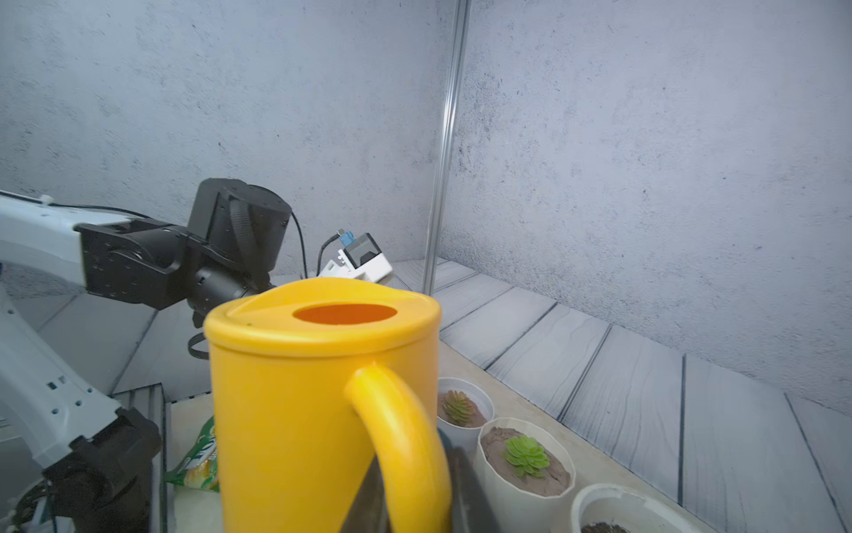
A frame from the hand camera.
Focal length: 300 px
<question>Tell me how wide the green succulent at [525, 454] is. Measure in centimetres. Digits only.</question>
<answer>6.1</answer>
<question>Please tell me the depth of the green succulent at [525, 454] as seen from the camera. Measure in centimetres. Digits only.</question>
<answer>41.5</answer>
